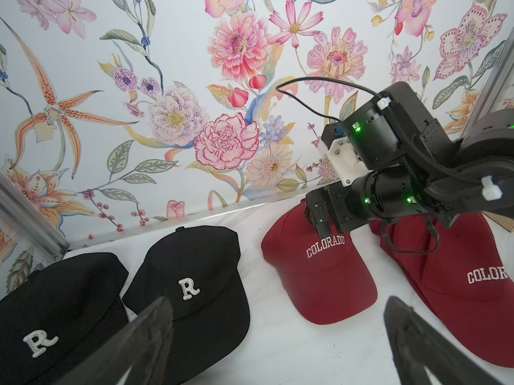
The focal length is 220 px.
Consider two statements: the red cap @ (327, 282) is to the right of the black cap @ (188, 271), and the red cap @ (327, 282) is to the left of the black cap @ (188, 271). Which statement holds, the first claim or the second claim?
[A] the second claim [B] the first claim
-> B
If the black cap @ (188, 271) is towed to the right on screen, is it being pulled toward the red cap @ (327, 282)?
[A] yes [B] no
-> A
